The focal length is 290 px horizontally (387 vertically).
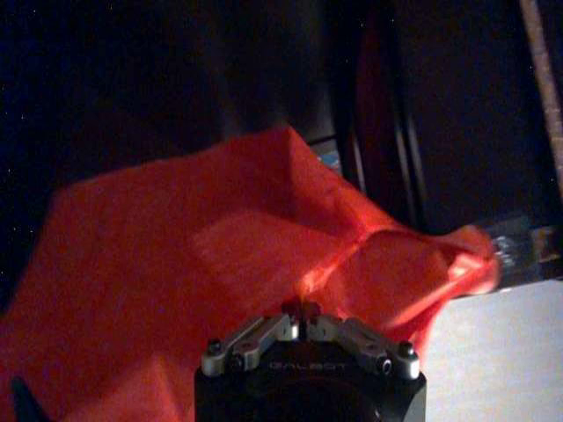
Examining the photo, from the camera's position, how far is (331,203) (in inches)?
11.04

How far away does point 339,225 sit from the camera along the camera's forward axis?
27.9cm

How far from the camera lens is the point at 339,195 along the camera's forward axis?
0.903 feet

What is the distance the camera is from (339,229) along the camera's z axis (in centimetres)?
27.9

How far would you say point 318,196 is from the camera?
28.6cm

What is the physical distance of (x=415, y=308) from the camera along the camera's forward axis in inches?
10.41
